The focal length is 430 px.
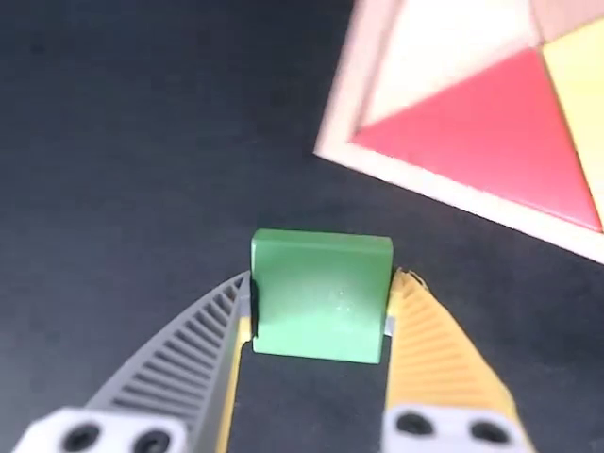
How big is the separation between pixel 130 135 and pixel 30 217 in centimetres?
9.0

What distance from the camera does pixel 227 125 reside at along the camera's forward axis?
18.5cm

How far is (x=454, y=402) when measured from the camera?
0.08 meters

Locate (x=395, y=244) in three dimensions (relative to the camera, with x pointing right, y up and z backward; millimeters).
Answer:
(44, -10, -180)

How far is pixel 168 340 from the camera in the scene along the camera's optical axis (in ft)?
0.32

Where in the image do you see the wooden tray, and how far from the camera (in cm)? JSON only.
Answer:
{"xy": [425, 181], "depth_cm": 16.2}

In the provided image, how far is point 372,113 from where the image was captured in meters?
0.16

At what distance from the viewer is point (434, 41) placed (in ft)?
0.49

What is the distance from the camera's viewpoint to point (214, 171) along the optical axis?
196mm

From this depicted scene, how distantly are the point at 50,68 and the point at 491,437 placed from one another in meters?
0.23

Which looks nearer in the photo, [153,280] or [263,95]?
[263,95]

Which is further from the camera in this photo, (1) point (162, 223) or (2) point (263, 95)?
(1) point (162, 223)

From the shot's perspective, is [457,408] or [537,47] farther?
[537,47]

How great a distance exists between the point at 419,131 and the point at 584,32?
5.7 cm

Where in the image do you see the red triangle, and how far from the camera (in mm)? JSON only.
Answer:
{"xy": [491, 142], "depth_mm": 149}

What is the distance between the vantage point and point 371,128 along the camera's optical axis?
0.533 feet

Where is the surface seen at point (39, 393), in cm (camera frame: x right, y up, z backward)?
(-17.7, -12.1, -30.1)

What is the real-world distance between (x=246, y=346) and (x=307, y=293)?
11.9 centimetres

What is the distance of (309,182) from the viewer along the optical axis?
18.3 centimetres
